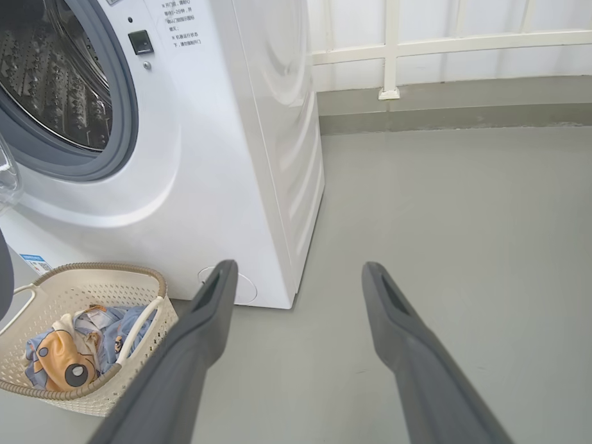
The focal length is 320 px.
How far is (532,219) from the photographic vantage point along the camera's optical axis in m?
0.644

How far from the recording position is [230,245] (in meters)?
0.461

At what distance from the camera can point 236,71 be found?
316 millimetres

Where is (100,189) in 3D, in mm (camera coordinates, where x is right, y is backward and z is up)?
(-287, -450, 47)

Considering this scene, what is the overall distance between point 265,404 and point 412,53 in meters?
1.035

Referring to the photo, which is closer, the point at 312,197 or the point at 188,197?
the point at 188,197

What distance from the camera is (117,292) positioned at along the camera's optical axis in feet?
1.850

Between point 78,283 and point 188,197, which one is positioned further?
point 78,283

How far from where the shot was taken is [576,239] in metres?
0.586

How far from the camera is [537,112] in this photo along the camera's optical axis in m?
0.883

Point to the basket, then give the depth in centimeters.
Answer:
(97, 268), 54.4 centimeters

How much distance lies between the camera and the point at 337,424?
425 millimetres

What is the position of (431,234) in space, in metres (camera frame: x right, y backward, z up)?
(0.282, -0.661, -0.026)

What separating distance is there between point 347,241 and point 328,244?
4.2cm

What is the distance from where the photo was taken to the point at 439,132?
0.974 metres

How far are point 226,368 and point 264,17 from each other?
0.512 meters

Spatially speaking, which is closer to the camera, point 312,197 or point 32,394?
point 32,394

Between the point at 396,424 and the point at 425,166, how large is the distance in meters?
0.641
